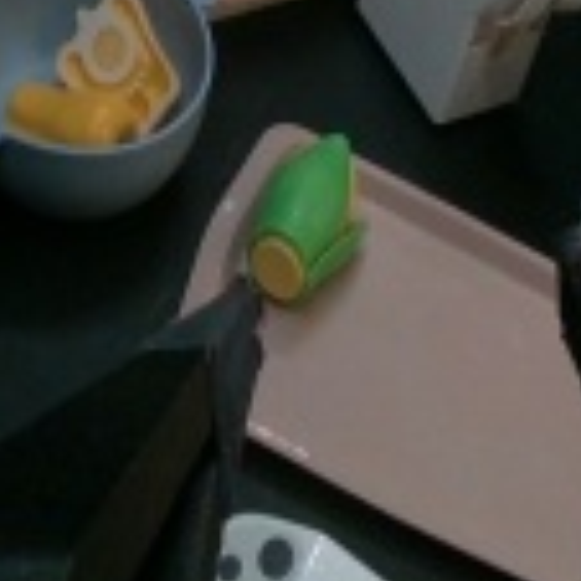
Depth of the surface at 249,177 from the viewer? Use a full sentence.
The range from the camera to the surface at 249,177 is 0.457 metres.
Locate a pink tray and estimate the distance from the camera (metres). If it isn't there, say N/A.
455,383, 0.424 metres
